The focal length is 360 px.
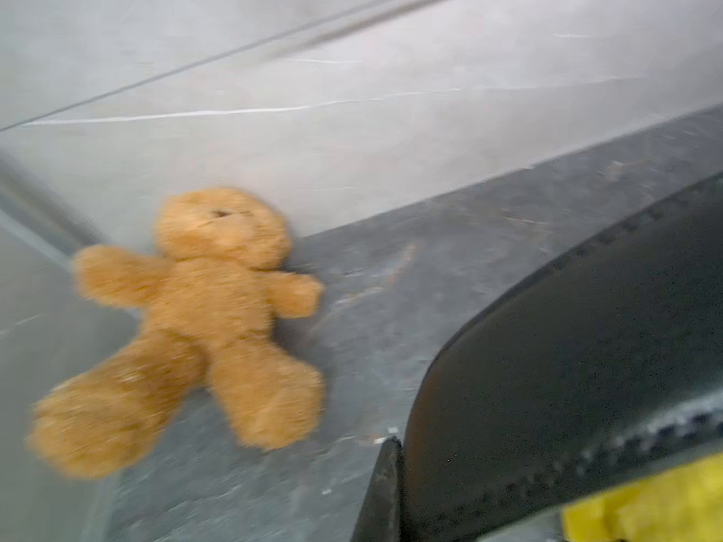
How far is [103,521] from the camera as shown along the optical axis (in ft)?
1.288

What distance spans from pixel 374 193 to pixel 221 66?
0.706ft

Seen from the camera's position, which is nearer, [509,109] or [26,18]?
[26,18]

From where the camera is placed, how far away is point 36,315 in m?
0.460

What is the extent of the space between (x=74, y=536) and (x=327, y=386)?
301 mm

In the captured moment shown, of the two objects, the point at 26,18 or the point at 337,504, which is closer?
the point at 337,504

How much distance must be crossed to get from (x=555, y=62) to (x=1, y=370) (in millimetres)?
658

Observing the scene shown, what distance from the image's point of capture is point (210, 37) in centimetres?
36.1

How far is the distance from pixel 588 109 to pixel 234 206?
459 millimetres

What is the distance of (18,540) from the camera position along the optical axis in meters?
0.392

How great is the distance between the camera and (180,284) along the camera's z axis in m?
0.395

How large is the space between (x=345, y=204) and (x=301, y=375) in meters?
0.245

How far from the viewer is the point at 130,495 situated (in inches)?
15.63

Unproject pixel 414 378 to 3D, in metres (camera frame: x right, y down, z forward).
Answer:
(0.055, 0.098, 0.357)

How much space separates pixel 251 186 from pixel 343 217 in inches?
4.79

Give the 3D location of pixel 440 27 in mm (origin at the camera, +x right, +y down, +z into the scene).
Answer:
(84, -237, 362)

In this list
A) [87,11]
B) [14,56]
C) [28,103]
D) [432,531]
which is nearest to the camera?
[432,531]

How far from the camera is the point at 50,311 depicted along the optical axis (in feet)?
1.559

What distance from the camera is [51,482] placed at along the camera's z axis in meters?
0.428

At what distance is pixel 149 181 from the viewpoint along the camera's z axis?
1.525 ft

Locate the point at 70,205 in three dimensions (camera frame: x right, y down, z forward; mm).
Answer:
(-336, -73, 482)

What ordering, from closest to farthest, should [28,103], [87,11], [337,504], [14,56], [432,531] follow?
[432,531]
[337,504]
[87,11]
[14,56]
[28,103]
